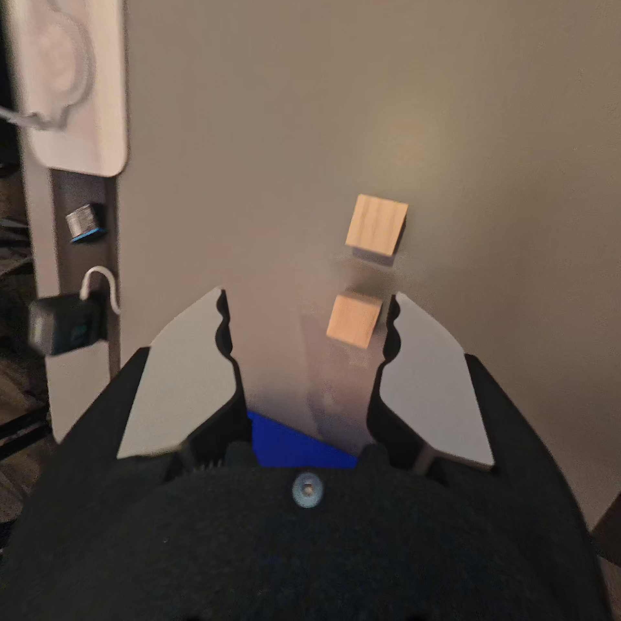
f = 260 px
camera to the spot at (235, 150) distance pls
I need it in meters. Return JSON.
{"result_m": 0.264}
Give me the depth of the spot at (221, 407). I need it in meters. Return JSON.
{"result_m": 0.068}
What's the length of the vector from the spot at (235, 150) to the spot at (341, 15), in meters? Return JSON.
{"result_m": 0.137}
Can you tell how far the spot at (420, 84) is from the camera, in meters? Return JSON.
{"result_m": 0.204}
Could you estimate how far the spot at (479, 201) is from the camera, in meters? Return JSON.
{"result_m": 0.210}
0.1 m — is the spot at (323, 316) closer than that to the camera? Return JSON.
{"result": false}
